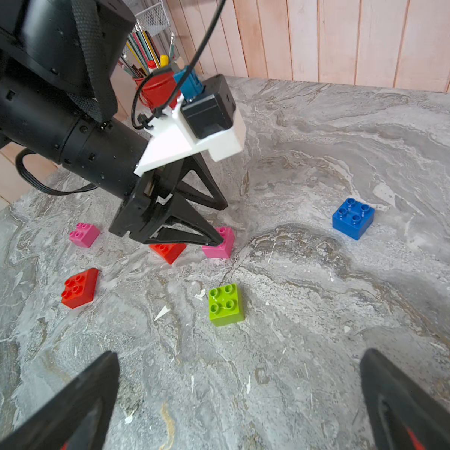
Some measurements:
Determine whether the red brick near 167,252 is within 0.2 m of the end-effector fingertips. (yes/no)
no

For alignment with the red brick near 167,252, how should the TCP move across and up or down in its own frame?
left: 0.102 m, then down: 0.094 m

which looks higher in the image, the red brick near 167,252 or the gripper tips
the red brick near 167,252

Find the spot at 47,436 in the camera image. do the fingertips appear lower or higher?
higher

